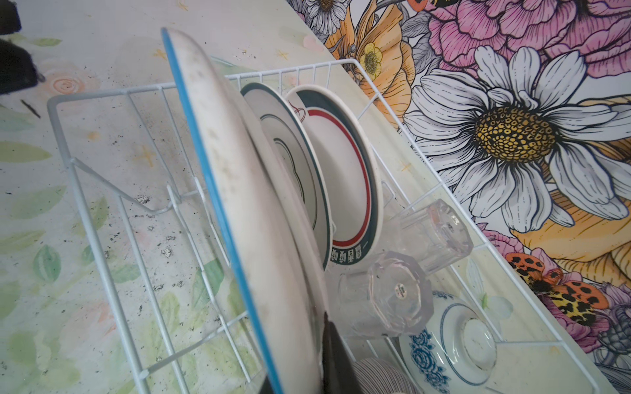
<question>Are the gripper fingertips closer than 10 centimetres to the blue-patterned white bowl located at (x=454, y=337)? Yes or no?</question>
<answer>no</answer>
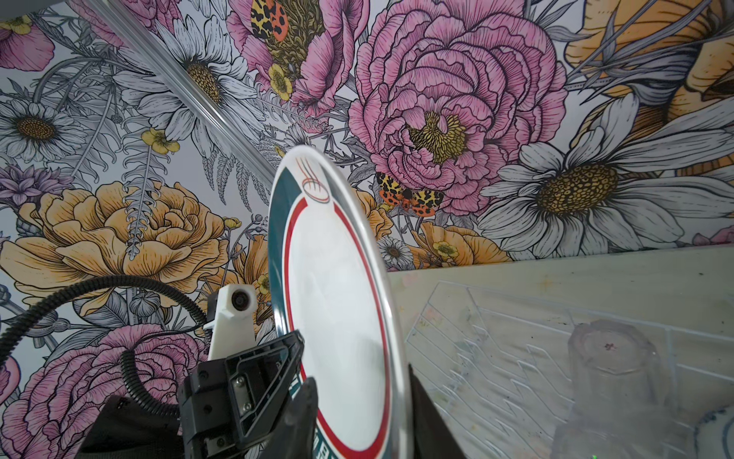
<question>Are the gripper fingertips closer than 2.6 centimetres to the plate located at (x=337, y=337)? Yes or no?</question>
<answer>no</answer>
